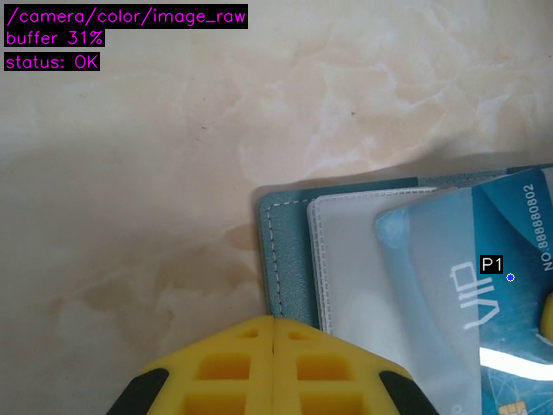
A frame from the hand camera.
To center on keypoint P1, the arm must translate right.
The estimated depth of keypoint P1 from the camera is 0.103 m.
